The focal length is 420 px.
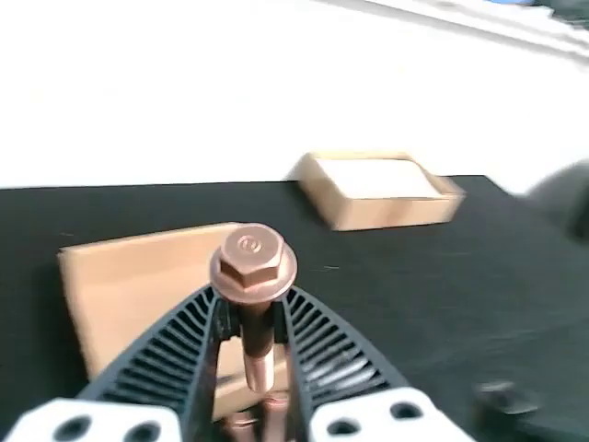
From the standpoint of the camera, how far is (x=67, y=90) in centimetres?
37.0

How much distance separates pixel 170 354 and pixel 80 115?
1.177 feet

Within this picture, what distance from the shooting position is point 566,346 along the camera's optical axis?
0.48 metres

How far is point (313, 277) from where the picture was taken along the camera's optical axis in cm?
44.9

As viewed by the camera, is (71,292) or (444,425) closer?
(444,425)

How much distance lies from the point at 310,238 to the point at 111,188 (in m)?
0.23

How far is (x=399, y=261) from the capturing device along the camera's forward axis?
1.720 feet

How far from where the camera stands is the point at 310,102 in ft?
1.64

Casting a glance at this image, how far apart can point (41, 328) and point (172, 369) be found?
11.32 inches

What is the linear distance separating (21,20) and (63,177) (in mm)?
152

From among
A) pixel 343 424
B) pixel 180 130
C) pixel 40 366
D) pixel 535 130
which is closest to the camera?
pixel 343 424

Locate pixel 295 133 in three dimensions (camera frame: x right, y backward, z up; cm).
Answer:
(1.2, -51.9, 10.0)

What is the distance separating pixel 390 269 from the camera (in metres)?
0.51

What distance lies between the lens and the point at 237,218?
488 mm

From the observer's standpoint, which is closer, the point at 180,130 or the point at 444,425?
the point at 444,425

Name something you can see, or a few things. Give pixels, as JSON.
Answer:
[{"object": "copper bolt", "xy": [253, 265]}]

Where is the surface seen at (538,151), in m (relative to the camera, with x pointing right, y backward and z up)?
(0.508, -0.844, 0.125)

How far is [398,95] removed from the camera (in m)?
0.56
